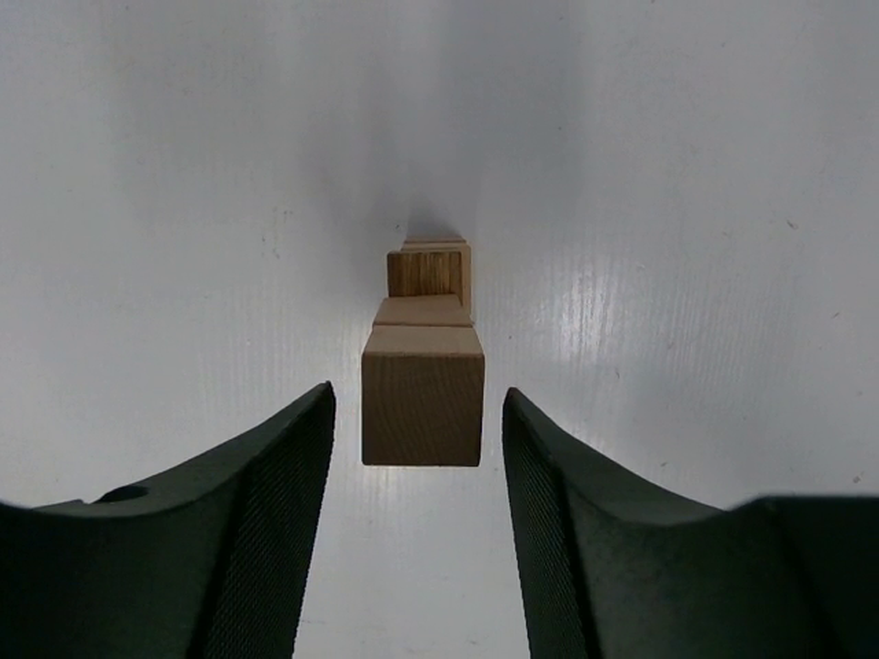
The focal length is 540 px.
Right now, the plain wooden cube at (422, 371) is 18mm from the gripper tips.
